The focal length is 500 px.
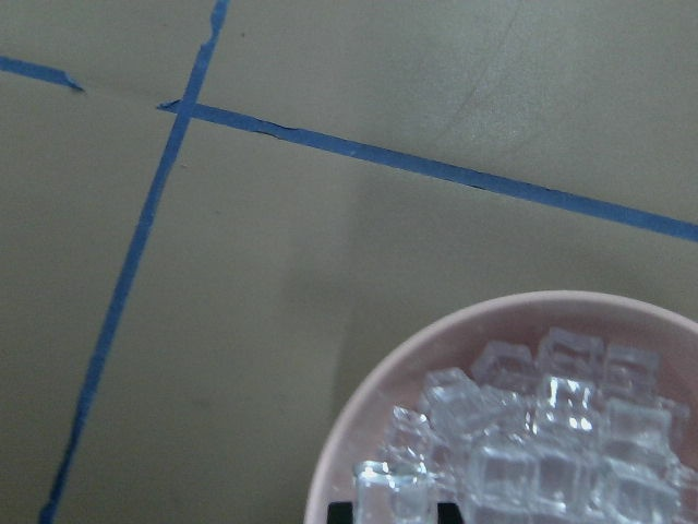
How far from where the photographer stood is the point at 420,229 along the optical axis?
303 mm

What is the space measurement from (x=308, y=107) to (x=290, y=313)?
0.13 meters

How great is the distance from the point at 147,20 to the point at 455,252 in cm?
25.7

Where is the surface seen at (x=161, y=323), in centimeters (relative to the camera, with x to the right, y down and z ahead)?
(-11.5, 3.9, 30.8)

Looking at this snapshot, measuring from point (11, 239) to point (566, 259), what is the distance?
347mm

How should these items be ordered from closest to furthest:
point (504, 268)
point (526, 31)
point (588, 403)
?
point (588, 403)
point (504, 268)
point (526, 31)

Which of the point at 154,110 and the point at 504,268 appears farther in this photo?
the point at 154,110

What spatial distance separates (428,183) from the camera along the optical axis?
0.31m

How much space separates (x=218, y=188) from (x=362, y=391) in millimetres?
179

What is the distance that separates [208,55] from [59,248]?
158 millimetres

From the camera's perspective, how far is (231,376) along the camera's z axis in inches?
11.80

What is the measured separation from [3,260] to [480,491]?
1.035 feet

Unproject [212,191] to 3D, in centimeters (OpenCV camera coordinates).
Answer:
(-8.7, -4.3, 31.8)

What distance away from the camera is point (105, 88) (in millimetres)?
335

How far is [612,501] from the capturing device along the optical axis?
21.4 centimetres

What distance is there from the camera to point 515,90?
1.018 ft

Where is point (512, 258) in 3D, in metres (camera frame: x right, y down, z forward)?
(0.095, -0.001, 0.295)

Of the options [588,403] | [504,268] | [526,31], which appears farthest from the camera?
[526,31]

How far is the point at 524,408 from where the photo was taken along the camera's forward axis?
23.2 cm

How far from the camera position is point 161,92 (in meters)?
0.33

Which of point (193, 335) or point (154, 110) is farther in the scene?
point (154, 110)

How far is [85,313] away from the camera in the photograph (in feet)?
1.03

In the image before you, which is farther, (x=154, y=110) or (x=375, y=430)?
(x=154, y=110)
